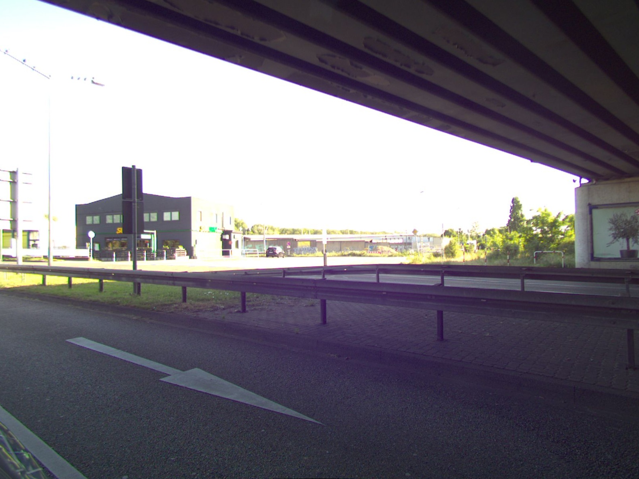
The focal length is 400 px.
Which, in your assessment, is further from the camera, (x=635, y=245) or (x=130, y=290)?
(x=635, y=245)

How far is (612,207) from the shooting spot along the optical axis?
67.4 ft

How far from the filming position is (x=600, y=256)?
68.3 ft

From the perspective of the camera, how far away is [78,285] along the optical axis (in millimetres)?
14542

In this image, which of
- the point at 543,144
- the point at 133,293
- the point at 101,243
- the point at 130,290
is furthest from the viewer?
the point at 101,243

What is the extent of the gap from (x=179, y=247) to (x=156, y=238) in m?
5.24

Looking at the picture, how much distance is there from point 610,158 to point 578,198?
532 cm

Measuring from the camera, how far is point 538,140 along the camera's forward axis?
1399cm

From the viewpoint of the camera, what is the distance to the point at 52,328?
734 cm

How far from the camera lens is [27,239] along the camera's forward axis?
60.8 metres

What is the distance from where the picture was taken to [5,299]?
11.9m

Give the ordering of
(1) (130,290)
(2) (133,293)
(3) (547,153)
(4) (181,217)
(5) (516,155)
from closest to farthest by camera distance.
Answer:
(2) (133,293), (1) (130,290), (5) (516,155), (3) (547,153), (4) (181,217)

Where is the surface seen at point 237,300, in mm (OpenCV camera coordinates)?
(-1926, 1396, 9328)

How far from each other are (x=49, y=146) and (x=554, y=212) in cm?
5275

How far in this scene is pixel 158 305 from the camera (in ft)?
28.5

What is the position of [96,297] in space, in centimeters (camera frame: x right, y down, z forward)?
(-588, 149, 1044)

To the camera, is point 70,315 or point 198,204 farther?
point 198,204

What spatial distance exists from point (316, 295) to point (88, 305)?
22.0 feet

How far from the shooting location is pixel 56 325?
7.54 meters

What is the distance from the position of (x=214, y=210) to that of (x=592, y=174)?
42.7m

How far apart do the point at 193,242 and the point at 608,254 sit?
40.7 meters

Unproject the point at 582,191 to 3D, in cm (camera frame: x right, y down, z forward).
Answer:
(1412, -254, 2145)

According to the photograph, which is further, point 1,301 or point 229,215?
point 229,215
